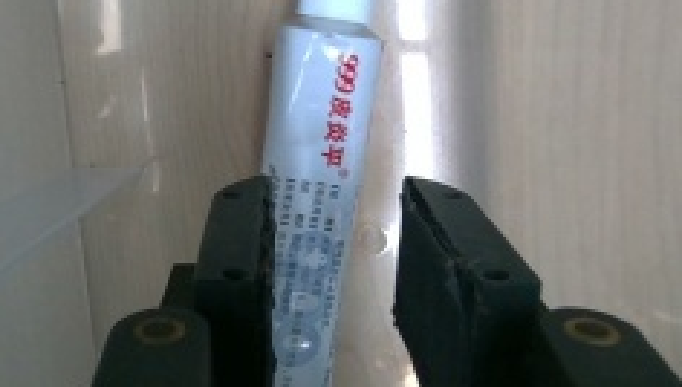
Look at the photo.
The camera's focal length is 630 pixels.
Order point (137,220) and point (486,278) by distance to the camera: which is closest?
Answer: Point (486,278).
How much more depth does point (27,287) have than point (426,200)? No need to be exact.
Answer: Approximately 0.05 metres.
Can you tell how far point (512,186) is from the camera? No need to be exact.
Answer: Approximately 0.15 metres.
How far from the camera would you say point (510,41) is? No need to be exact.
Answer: Approximately 0.14 metres.
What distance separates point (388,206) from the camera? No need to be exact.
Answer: Approximately 0.15 metres.
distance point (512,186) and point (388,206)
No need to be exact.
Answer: Approximately 0.03 metres.
